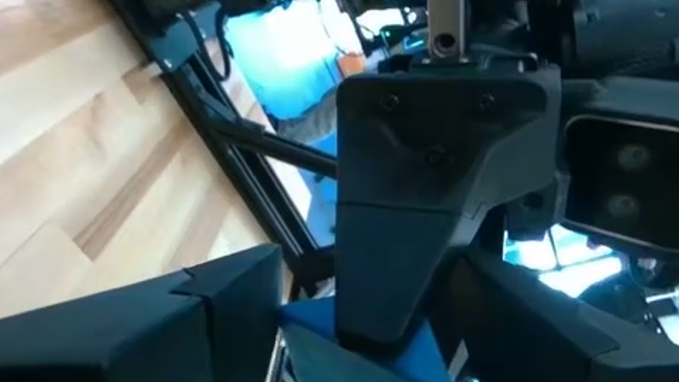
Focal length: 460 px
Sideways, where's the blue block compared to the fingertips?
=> 3 mm to the left
